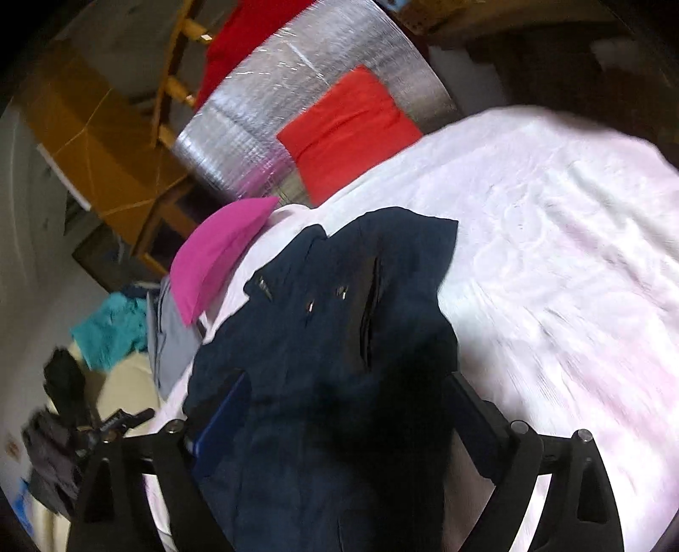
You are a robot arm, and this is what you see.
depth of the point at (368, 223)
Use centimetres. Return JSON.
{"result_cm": 33.2}
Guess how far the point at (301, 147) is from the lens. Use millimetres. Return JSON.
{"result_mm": 778}
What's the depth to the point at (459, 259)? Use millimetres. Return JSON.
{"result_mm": 243}
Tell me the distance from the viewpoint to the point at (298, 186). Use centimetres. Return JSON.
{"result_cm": 101.2}
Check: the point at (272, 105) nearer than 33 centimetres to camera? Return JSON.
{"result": false}
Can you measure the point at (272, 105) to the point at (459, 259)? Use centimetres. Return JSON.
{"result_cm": 91.6}
